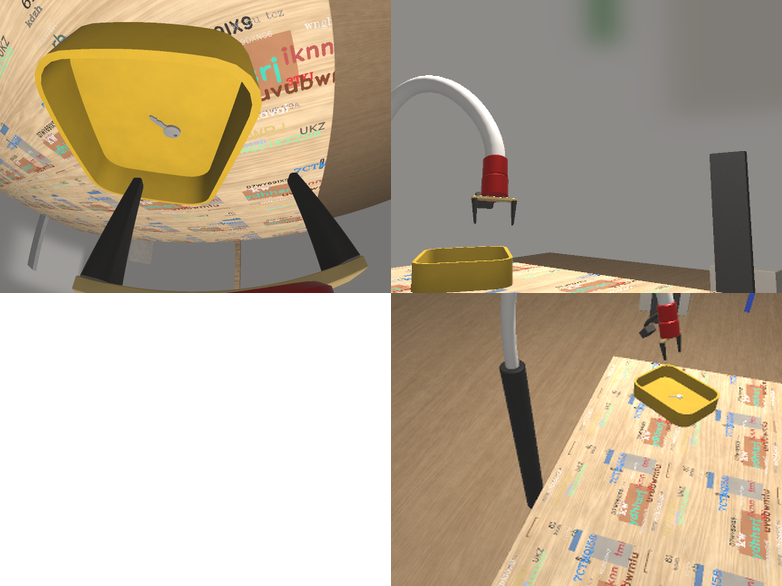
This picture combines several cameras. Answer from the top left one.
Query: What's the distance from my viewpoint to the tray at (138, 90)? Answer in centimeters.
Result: 17.0 cm
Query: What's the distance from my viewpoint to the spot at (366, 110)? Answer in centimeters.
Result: 102.6 cm
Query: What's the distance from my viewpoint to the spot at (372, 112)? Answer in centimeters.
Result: 102.9 cm
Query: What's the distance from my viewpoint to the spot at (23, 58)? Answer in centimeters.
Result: 13.4 cm
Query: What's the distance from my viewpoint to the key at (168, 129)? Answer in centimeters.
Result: 20.8 cm
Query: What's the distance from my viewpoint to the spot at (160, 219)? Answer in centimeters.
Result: 56.3 cm
